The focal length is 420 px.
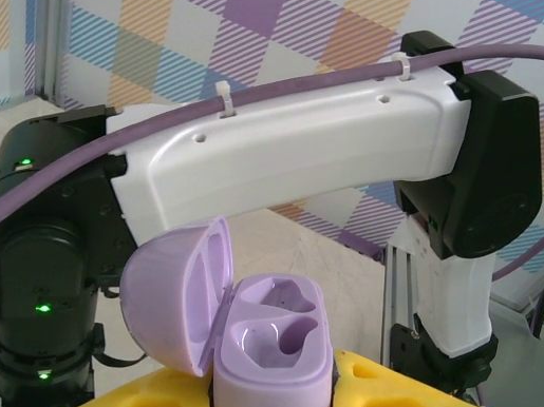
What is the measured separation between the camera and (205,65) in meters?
0.74

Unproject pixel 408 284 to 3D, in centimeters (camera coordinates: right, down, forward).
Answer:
(24.0, 14.3, 72.6)

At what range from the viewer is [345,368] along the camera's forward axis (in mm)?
77

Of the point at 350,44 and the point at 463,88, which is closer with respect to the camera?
the point at 463,88

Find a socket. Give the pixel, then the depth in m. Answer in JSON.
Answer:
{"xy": [278, 338], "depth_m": 0.075}

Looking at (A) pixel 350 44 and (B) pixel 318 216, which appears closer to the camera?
(A) pixel 350 44

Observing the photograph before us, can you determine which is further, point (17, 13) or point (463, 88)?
point (17, 13)

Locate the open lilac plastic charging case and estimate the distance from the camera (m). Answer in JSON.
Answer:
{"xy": [265, 389], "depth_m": 0.061}

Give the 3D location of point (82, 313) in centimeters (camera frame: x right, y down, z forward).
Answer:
(-11.1, 6.5, 24.0)

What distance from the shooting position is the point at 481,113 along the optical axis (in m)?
0.20

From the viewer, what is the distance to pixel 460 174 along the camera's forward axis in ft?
0.76

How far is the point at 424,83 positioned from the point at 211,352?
0.613 ft

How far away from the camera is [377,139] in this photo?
0.702 ft

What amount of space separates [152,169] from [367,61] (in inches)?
22.31

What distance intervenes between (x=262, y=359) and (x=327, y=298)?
22.17 inches

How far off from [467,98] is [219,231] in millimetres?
175

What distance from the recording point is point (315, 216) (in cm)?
82.1

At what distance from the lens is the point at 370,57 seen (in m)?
0.67

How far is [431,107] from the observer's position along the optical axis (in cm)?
20.8
